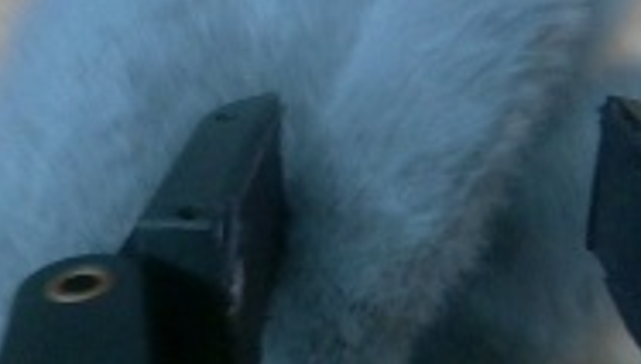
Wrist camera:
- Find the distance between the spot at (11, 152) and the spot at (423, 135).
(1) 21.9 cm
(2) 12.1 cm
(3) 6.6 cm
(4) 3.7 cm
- 3
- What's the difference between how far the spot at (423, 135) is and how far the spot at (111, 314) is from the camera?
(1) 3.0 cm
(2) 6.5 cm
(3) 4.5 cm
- 1
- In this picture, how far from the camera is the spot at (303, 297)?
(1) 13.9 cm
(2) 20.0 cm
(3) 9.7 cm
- 3
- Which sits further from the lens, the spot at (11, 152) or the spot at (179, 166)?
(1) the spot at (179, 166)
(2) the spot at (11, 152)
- 2
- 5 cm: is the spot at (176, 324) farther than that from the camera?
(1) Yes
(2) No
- 1
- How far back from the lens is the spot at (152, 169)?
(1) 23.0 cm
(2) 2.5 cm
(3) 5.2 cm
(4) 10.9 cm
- 4
